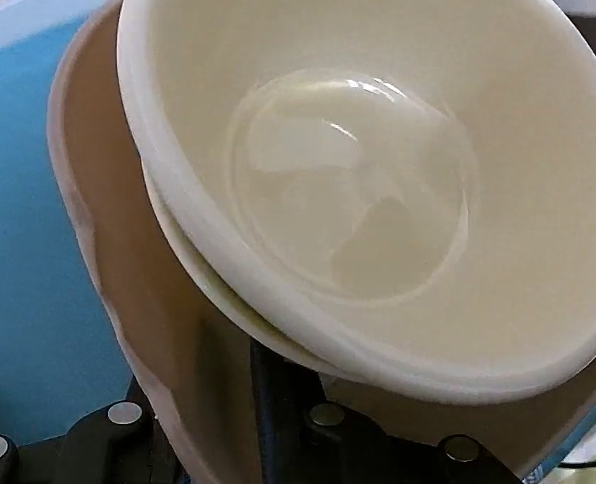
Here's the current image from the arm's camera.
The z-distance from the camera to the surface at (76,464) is 64 mm.
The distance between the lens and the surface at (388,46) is 143 mm.
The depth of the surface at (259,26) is 123 mm.
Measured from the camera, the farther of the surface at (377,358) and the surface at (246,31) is the surface at (246,31).
